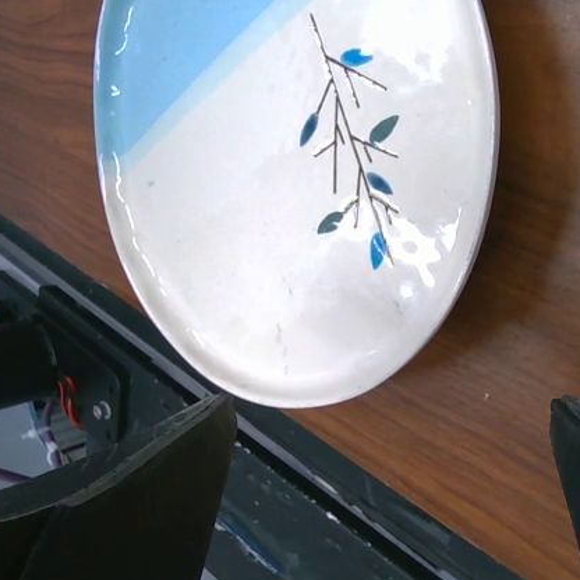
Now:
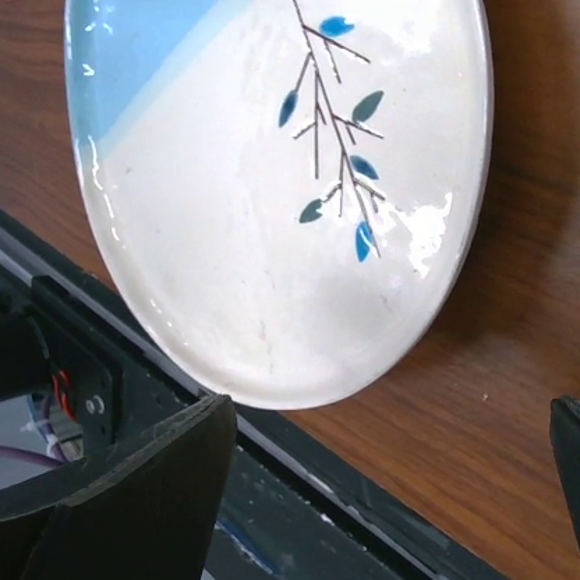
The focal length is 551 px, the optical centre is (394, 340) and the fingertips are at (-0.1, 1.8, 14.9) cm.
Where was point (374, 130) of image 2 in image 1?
[390, 150]
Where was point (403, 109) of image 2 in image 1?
[417, 132]
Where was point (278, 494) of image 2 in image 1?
[284, 494]
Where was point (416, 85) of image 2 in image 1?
[429, 111]
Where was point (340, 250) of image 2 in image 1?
[355, 259]
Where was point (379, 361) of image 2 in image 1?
[387, 364]
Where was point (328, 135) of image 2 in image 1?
[346, 154]
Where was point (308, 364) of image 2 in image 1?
[319, 366]
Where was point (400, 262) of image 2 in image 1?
[411, 270]
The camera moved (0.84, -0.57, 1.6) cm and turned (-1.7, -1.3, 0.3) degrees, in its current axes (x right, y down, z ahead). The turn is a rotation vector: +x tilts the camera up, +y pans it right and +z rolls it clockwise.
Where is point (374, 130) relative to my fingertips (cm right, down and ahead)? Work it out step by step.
Match in image 1: (390, 150)
Lens distortion: small
With the camera's turn undone = (390, 150) rotated by (1.7, 1.3, -0.3) degrees = (401, 131)
Parallax in x = 401 - 374 = 27 px
Pixels from centre = 401 - 394 = 7 px
Depth = (focal length · move right - pixels from centre · move ahead) / parallax = (551 · 0.84 - 7 · 1.6) / 27 = (462.84 - 11.2) / 27 = 451.64 / 27 = 16.7 cm
Right of the camera = (x - centre x) · depth / focal length = (374 - 394) · 16.7 / 551 = -0.6 cm
Down from the camera = (y - centre y) · depth / focal length = (130 - 340) · 16.7 / 551 = -6.4 cm
Offset = (right, down, depth) - fingertips = (-0.6, -6.4, 16.7) - (-0.1, 1.8, 14.9) = (-0.5, -8.2, 1.8) cm
Is that point where the fingertips would close? no
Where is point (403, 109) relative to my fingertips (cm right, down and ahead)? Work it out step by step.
Match in image 1: (417, 132)
Lens distortion: small
With the camera's turn undone = (417, 132) rotated by (1.7, 1.3, -0.3) degrees = (429, 113)
Parallax in x = 429 - 403 = 26 px
Pixels from centre = 429 - 394 = 35 px
Depth = (focal length · move right - pixels from centre · move ahead) / parallax = (551 · 0.84 - 35 · 1.6) / 26 = (462.84 - 56) / 26 = 406.84 / 26 = 15.6 cm
Right of the camera = (x - centre x) · depth / focal length = (403 - 394) · 15.6 / 551 = 0.3 cm
Down from the camera = (y - centre y) · depth / focal length = (109 - 340) · 15.6 / 551 = -6.5 cm
Offset = (right, down, depth) - fingertips = (0.3, -6.5, 15.6) - (-0.1, 1.8, 14.9) = (0.4, -8.3, 0.7) cm
Is that point where the fingertips would close? no
